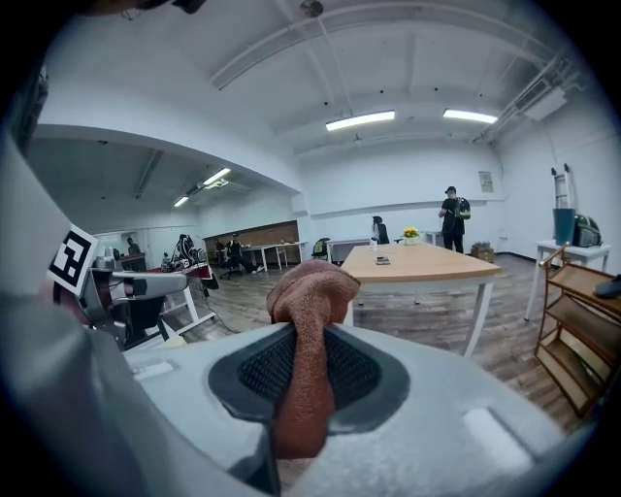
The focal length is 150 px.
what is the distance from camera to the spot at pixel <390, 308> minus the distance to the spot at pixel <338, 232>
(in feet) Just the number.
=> -7.7
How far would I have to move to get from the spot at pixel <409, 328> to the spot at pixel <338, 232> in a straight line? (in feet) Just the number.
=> 9.9
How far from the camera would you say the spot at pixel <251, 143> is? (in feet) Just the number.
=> 6.7
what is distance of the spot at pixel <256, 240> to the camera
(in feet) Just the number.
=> 16.0
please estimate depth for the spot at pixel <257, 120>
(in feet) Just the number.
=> 6.9
